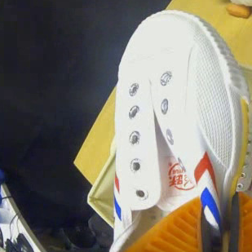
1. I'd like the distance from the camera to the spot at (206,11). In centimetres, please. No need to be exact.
54 cm or so.
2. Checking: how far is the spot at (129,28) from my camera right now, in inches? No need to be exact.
40 in or so.
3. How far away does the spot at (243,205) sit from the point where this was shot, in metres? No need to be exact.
I'd estimate 0.12 m.
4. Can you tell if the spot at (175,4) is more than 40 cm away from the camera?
Yes.
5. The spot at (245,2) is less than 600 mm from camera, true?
Yes.
